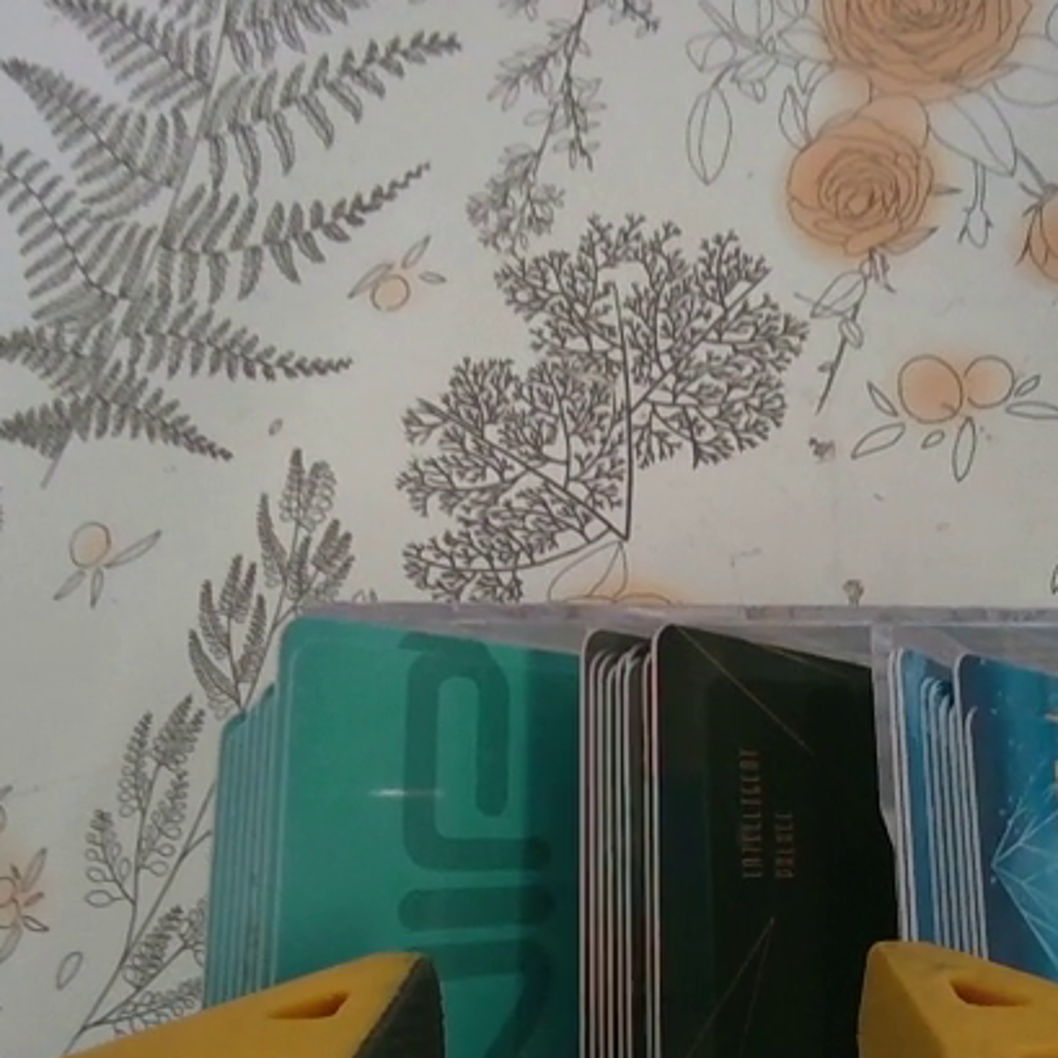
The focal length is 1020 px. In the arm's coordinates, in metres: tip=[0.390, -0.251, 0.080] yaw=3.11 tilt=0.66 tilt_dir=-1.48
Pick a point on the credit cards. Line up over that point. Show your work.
Credit cards: at (394, 805)
Spot straight below the gripper: (660, 983)
Gap right in the image ≈ -0.028 m
Gap up in the image ≈ 0.018 m
Image right, in the arm's axes = (cos(yaw), sin(yaw)) = (cos(3.11), sin(3.11)) = (-1.000, 0.032)
Image up, in the arm's axes = (-sin(yaw), cos(yaw)) = (-0.032, -1.000)
Move = gap right × image right + gap up × image up = -0.028 × (-1.000, 0.032) + 0.018 × (-0.032, -1.000) = (0.027, -0.019) m
Target = tip + move = (0.390, -0.251) + (0.027, -0.019) = (0.417, -0.270) m
Distance to move = √(0.027² + (-0.019)²) = 0.033 m
Already lined up (within 0.02 m)? 0.033 ≥ 0.02, so no
